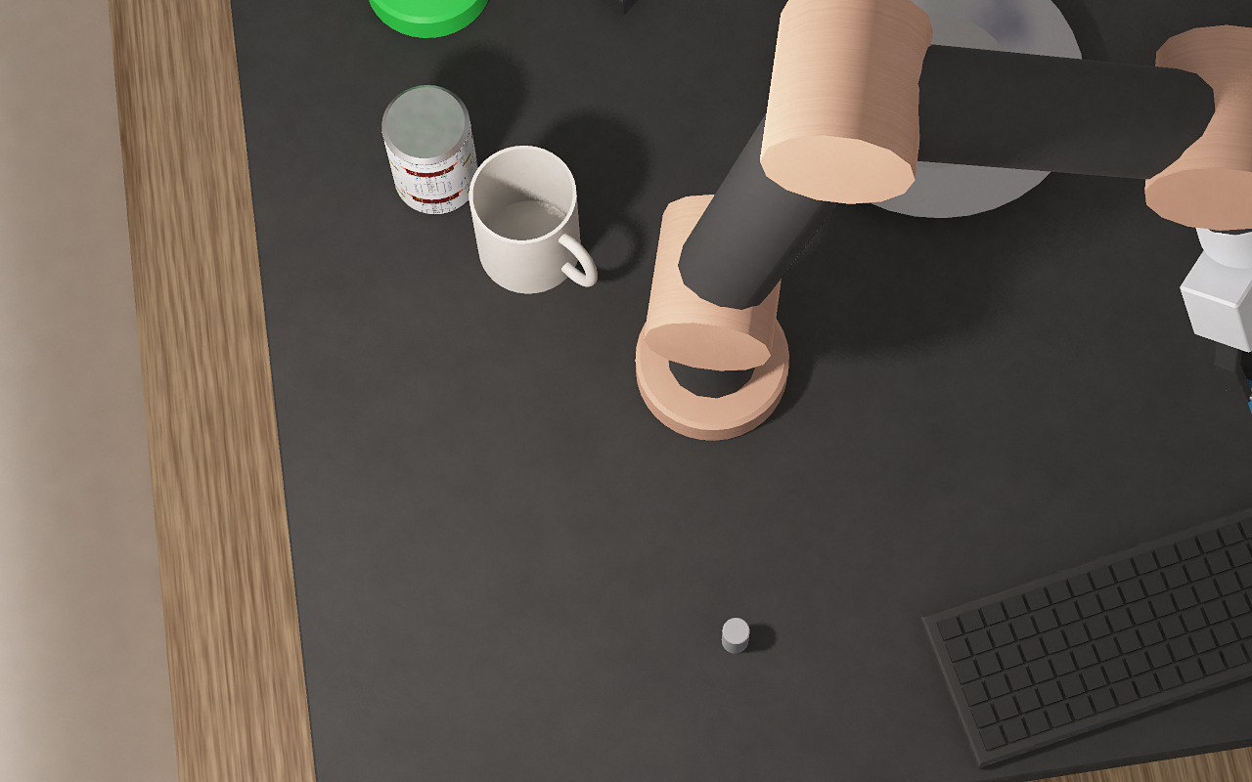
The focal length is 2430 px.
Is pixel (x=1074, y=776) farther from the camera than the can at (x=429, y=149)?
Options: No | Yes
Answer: Yes
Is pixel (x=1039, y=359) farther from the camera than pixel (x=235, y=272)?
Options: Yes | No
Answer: No
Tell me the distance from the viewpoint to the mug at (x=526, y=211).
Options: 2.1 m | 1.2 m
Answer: 2.1 m
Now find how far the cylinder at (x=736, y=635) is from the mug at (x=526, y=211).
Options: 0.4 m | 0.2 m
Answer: 0.4 m
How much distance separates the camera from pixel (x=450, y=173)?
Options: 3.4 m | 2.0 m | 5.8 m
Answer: 2.0 m
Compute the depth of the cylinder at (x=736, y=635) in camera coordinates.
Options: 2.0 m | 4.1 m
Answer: 2.0 m
